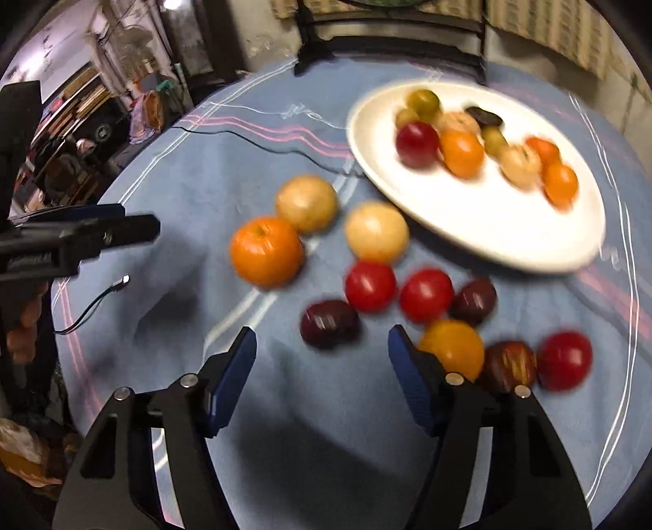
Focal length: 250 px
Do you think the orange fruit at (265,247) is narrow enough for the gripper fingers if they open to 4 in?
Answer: Yes
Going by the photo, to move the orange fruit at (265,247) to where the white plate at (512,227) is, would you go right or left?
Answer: Right
